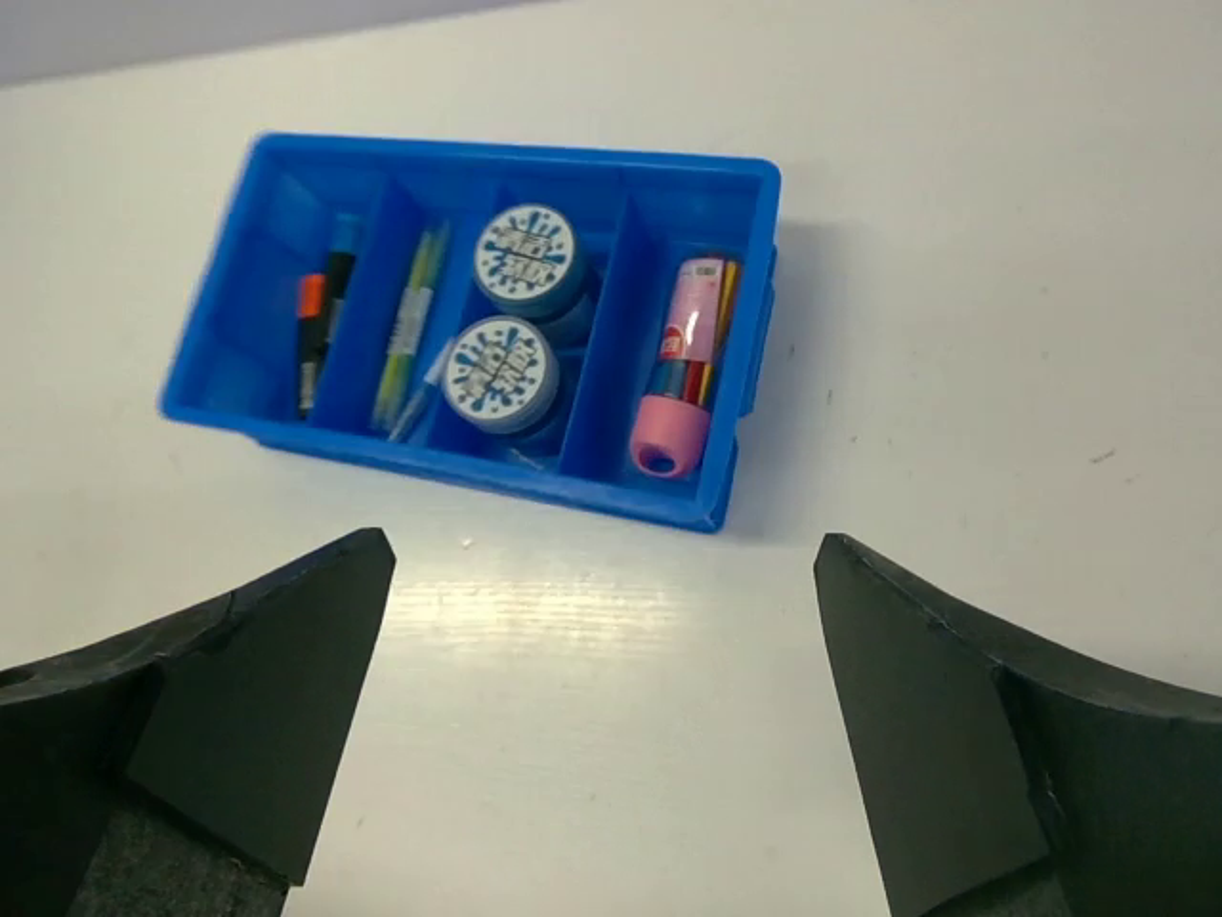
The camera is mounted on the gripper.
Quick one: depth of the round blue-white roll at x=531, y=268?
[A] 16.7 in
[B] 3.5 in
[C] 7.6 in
A
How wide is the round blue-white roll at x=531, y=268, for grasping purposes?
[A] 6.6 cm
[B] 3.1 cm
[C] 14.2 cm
A
